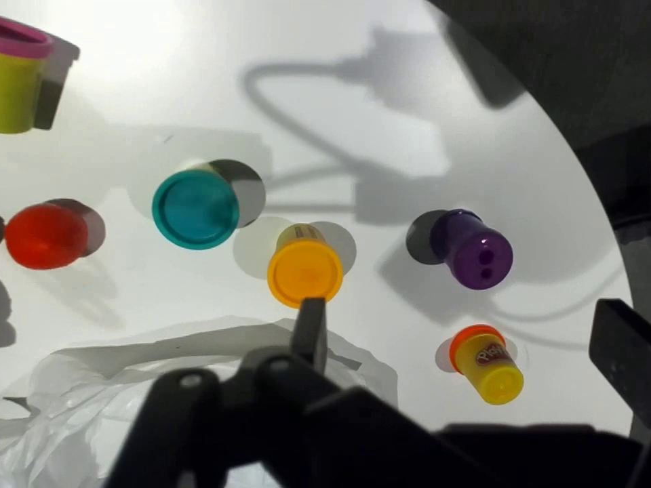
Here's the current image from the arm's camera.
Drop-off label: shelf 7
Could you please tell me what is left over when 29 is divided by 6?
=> A remainder of 5
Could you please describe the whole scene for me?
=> Several small, brightly coloured tubs and a rounded red object are spread out on a white surface with a curved edge. Crumpled clear plastic lies at the lower left, and black gripper parts are visible at the bottom and right. Strong light casts clear shadows across the surface.
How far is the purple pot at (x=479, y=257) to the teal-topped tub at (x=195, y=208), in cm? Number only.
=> 19.5
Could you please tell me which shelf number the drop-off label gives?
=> The drop-off label gives shelf 7.
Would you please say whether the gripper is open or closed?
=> The gripper is open.
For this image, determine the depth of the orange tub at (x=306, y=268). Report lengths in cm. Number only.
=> 33.8
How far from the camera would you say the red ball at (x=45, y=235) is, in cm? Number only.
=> 32.0
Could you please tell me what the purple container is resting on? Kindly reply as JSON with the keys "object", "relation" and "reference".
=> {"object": "purple container", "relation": "on", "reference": "white table"}
